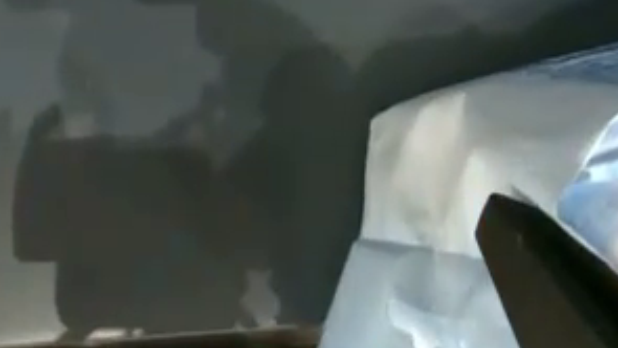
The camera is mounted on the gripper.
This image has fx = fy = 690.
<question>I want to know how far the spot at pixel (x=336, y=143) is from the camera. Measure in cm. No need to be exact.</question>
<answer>20 cm</answer>
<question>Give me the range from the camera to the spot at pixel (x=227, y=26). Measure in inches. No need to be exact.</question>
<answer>8 in</answer>
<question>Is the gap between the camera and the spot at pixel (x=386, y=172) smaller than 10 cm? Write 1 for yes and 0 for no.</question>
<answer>0</answer>
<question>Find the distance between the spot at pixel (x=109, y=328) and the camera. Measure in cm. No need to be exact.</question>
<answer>19 cm</answer>
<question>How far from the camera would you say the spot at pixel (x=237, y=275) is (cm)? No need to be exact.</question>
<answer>19 cm</answer>
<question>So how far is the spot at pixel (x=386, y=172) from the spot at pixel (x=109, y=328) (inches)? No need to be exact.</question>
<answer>3 in</answer>
